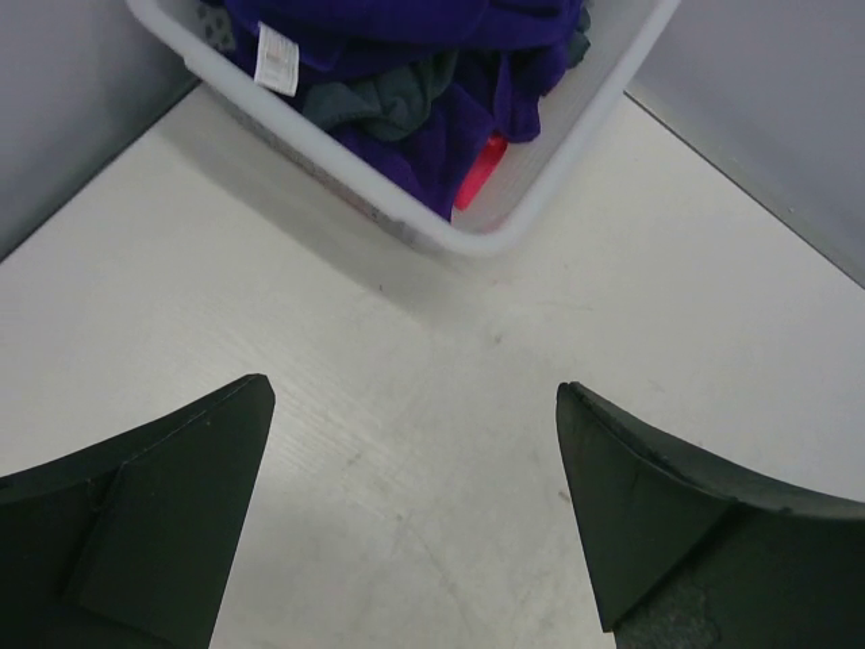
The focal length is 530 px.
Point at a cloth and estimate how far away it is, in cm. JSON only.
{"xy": [388, 104], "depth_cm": 33.2}
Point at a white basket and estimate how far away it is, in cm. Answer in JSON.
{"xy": [527, 179], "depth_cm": 34.3}
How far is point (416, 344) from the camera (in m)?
0.39
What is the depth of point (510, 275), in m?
0.42
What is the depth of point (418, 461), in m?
0.36
